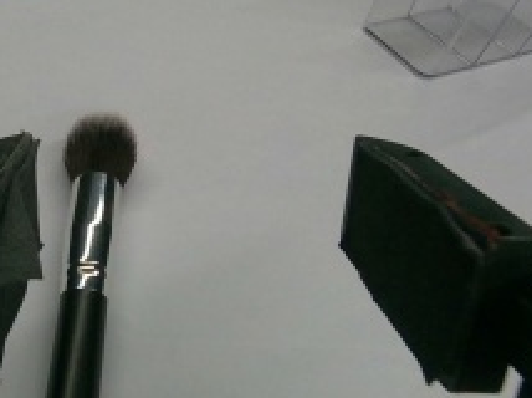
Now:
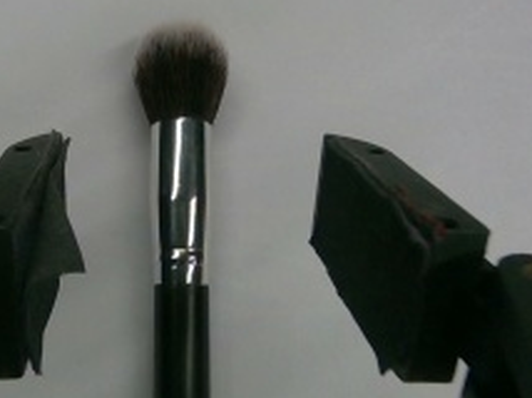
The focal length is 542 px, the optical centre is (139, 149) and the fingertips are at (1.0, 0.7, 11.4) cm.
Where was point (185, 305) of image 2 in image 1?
[86, 309]
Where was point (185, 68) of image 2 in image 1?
[102, 139]
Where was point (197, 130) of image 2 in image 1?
[109, 183]
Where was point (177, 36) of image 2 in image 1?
[99, 117]
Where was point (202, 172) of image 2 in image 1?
[110, 216]
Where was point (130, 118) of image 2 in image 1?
[57, 187]
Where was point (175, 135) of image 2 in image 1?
[92, 181]
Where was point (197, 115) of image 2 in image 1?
[111, 173]
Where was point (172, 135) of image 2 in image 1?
[90, 181]
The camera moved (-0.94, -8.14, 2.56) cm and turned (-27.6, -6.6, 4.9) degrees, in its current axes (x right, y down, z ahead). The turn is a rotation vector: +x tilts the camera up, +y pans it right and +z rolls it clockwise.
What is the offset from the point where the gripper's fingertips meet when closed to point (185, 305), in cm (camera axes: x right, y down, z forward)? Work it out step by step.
Match in image 1: (86, 309)
Lens distortion: small
Corrected for the turn = (86, 309) rotated by (27.6, 6.6, -4.9) degrees = (153, 43)
Parallax in y = 43 - 305 = -262 px
Pixels from centre = 43 - 149 = -106 px
Depth = (focal length · move down - pixels from centre · move ahead) / parallax = (542 · (-8.14) - (-106) · 2.56) / (-262) = (-4411.88 - (-271.36)) / (-262) = -4140.52 / (-262) = 15.8 cm
Right of the camera = (x - centre x) · depth / focal length = (185 - 139) · 15.8 / 542 = 1.3 cm
Down from the camera = (y - centre y) · depth / focal length = (305 - 149) · 15.8 / 542 = 4.5 cm
Offset = (right, down, depth) - fingertips = (1.3, 4.5, 15.8) - (1.0, 0.7, 11.4) = (0.3, 3.8, 4.4) cm
Would the fingertips close on that exact spot? no
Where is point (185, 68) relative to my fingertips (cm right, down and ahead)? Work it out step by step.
Match in image 1: (102, 139)
Lens distortion: small
Corrected for the turn = (102, 139) rotated by (27.6, 6.6, -4.9) degrees = (152, -146)
Parallax in y = -146 - 68 = -214 px
Pixels from centre = -146 - 149 = -295 px
Depth = (focal length · move down - pixels from centre · move ahead) / parallax = (542 · (-8.14) - (-295) · 2.56) / (-214) = (-4411.88 - (-755.2)) / (-214) = -3656.68 / (-214) = 17.1 cm
Right of the camera = (x - centre x) · depth / focal length = (185 - 139) · 17.1 / 542 = 1.5 cm
Down from the camera = (y - centre y) · depth / focal length = (68 - 149) · 17.1 / 542 = -2.6 cm
Offset = (right, down, depth) - fingertips = (1.5, -2.6, 17.1) - (1.0, 0.7, 11.4) = (0.5, -3.3, 5.7) cm
Would the fingertips close on that exact spot? no
